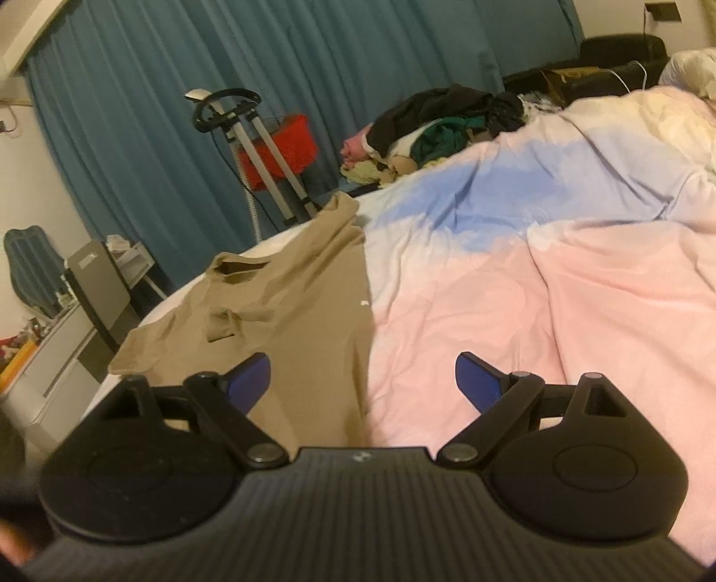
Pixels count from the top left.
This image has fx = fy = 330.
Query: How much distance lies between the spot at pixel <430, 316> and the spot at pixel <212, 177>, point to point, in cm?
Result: Roughly 160.3 centimeters in a straight line.
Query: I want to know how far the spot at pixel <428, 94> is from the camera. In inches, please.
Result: Roughly 43.3 inches.
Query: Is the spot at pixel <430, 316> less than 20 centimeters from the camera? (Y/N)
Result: N.
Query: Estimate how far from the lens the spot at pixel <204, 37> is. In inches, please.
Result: Roughly 45.4 inches.
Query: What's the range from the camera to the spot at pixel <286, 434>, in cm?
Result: Looks like 24.3 centimeters.
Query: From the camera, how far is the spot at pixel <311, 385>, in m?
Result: Around 0.275 meters.
